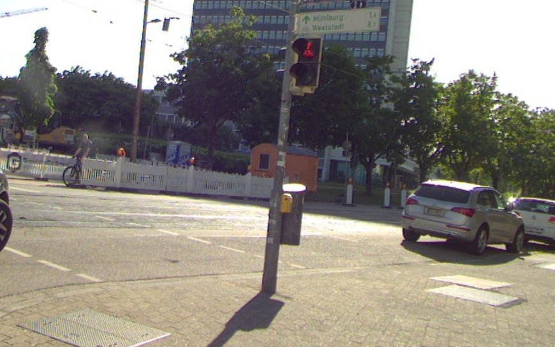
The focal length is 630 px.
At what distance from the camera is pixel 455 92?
58.7 metres

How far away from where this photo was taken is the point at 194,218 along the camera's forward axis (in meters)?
15.0

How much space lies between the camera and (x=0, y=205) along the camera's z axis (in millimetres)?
7091

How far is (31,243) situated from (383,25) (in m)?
5.27

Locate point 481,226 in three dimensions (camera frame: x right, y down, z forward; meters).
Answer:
(4.73, 1.18, 16.18)

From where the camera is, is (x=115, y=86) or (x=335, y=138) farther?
(x=115, y=86)

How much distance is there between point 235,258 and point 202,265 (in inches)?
46.3

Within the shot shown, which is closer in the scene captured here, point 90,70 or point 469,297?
point 469,297

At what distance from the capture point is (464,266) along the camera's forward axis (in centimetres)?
1366

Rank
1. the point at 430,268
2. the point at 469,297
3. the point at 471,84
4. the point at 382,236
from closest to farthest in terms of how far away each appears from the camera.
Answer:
the point at 469,297 → the point at 430,268 → the point at 382,236 → the point at 471,84

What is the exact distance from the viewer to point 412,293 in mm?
8953

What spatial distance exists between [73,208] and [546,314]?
365 inches

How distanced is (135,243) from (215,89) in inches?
1032

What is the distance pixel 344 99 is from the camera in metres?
44.6

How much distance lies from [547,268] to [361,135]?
37.2 metres

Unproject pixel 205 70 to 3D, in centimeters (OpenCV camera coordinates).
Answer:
(-405, -555, 3481)

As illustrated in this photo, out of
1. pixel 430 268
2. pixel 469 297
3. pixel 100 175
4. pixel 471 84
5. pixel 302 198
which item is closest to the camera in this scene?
pixel 469 297

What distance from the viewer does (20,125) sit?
106 feet

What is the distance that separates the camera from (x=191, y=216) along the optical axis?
1568 centimetres

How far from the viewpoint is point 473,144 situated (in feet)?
189

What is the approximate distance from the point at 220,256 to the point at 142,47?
87.6 ft

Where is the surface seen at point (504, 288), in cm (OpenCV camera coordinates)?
(351, 174, 1088)

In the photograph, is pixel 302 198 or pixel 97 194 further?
pixel 302 198
